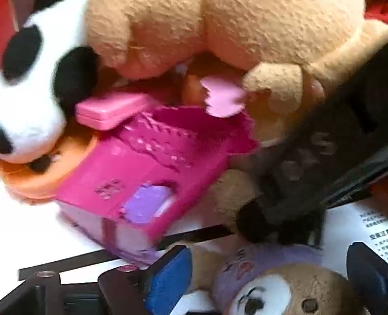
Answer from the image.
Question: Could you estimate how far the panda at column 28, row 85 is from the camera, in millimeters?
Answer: 232 mm.

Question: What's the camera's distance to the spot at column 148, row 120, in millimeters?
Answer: 257 mm.

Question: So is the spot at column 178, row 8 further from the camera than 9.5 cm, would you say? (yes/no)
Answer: Yes.

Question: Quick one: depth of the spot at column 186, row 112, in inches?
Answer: 9.7 in.

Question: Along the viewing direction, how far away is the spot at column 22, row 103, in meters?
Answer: 0.230 m.

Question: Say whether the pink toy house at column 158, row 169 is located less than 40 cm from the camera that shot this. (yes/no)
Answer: Yes.

